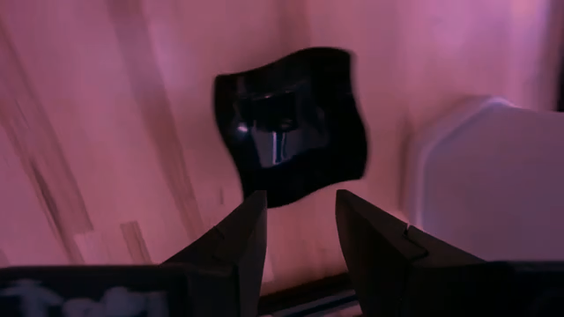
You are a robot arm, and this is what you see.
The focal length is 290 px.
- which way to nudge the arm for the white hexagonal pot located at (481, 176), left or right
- right
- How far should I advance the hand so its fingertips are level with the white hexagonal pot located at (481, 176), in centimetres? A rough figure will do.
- around 6 cm
